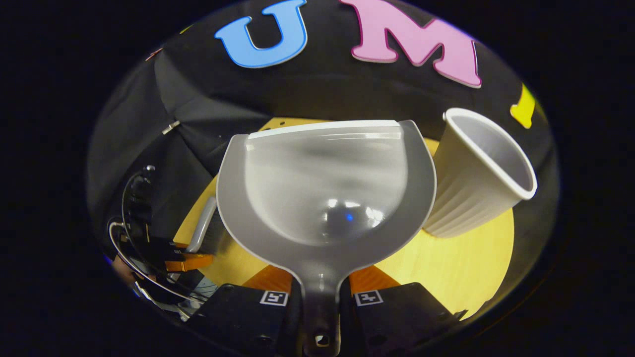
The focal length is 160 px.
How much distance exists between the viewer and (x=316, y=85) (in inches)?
17.65

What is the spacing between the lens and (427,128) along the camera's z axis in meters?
0.442

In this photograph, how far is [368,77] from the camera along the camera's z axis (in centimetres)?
35.1

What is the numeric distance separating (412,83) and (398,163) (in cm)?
39.1

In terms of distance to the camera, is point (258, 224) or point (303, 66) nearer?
point (258, 224)

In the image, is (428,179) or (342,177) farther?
(342,177)

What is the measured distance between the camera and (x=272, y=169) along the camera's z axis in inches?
6.39

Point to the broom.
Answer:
[202, 229]

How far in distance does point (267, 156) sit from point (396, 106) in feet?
1.546

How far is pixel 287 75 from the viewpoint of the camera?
1.401 feet

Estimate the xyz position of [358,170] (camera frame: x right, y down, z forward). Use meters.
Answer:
(0.039, -0.013, 0.150)

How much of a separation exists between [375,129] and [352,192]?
75 millimetres

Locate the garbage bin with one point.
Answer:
[476,173]

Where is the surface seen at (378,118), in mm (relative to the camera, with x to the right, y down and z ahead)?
(216, -263, 504)

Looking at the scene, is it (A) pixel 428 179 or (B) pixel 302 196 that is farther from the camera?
(B) pixel 302 196

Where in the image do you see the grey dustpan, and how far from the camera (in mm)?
(325, 188), 153 mm

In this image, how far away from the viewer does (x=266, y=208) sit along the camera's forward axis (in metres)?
0.151

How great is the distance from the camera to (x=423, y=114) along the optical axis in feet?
1.295

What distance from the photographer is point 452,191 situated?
180 mm

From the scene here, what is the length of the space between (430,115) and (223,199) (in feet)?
1.940
